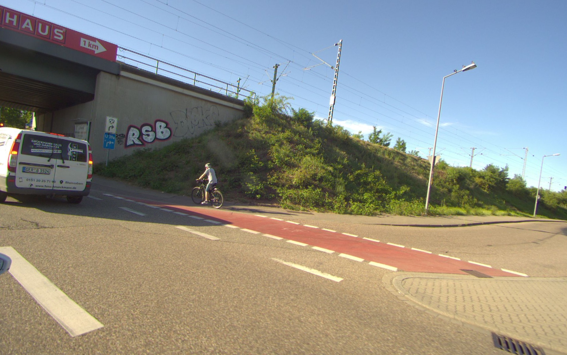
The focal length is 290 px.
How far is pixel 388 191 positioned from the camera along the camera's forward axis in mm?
20900

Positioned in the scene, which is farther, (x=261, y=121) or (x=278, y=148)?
(x=261, y=121)

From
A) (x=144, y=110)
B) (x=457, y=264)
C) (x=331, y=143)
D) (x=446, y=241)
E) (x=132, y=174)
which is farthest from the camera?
(x=331, y=143)

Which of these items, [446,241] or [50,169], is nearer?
[50,169]

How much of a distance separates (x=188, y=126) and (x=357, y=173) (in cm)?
1275

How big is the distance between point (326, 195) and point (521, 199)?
5641 centimetres

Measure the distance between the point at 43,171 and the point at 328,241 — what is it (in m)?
7.41

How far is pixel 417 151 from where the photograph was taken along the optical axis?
58.3 m

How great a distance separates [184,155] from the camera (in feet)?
56.6

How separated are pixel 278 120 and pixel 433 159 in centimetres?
1103

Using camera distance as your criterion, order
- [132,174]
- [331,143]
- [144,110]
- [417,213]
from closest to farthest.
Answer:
[132,174]
[417,213]
[144,110]
[331,143]

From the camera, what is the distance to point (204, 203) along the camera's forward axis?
12078 mm

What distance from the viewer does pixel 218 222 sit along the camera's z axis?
8456mm

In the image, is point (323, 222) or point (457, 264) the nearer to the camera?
point (457, 264)

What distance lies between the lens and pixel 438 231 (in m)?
12.5

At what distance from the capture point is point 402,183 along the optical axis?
1049 inches

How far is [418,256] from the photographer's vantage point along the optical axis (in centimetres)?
740

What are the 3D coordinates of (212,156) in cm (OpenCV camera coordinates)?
(-408, -118, 1675)

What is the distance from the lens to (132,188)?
537 inches

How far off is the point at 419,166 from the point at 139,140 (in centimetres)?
3104

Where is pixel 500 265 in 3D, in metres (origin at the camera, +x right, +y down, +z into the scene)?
(5.69, 2.22, 7.56)

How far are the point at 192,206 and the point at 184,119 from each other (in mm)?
11817

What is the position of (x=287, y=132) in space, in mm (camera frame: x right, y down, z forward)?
(271, -2992, 20458)
